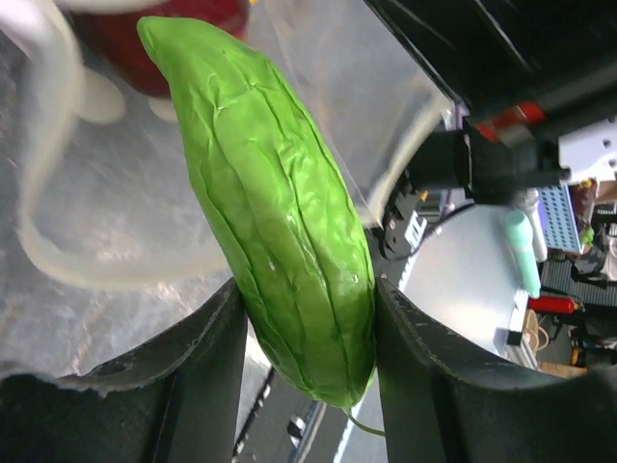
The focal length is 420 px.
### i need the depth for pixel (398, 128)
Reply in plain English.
Depth: 17.3 inches.

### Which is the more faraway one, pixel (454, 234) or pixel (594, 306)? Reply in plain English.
Pixel (594, 306) sits farther back.

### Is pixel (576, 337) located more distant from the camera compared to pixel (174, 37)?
yes

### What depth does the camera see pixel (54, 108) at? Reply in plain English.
Somewhere near 8.1 inches.

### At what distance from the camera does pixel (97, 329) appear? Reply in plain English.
Roughly 8.8 inches.

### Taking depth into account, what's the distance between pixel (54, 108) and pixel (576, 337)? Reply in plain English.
Around 198.0 inches, point to point.

